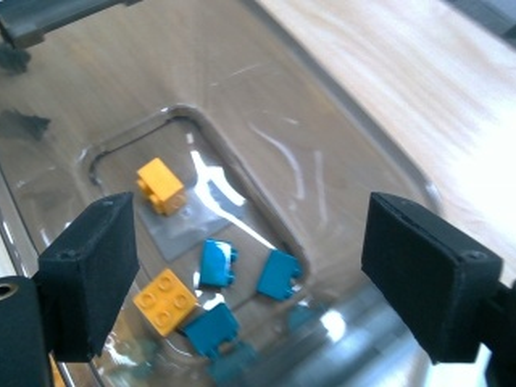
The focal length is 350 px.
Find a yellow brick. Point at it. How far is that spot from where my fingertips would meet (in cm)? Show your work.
Where the fingertips would meet: at (249, 213), depth ~ 11.2 cm
Yellow brick: at (160, 186), depth ~ 25.0 cm
Forward = object depth - fingertip depth = 25.0 - 11.2 = 13.8 cm
Right of the fingertips ~ -5.2 cm
Down from the fingertips ~ -1.1 cm
Distance = sqrt(forward**2 + right**2 + down**2) = sqrt(13.8**2 + (-5.2)**2 + (-1.1)**2) = 14.8 cm
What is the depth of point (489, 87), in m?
0.33
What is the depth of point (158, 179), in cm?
25.1
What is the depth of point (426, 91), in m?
0.33
